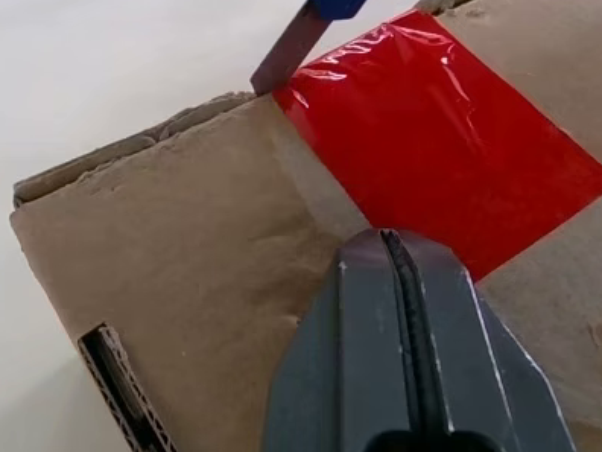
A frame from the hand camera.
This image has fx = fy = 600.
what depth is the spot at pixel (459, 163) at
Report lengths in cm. 11.8 cm.
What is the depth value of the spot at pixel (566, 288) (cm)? 10.5 cm.
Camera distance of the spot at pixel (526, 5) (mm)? 146 mm.
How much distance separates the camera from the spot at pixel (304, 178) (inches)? 4.5 in.
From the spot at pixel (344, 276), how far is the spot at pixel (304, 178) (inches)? 1.5 in.
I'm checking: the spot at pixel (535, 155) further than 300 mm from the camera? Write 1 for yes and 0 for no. 0
